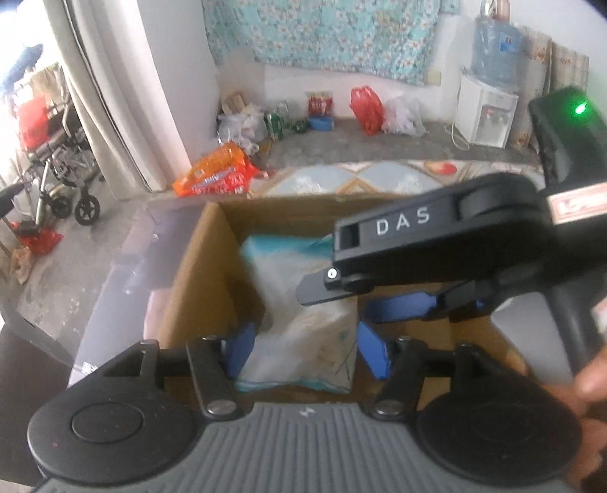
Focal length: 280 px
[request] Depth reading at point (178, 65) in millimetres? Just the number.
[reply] 998
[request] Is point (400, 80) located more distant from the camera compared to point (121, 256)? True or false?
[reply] true
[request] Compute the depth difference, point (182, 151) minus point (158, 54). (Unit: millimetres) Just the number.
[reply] 357
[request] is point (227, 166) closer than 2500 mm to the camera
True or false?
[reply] true
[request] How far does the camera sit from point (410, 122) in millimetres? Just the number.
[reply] 1393
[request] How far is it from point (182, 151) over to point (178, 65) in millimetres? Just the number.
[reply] 439
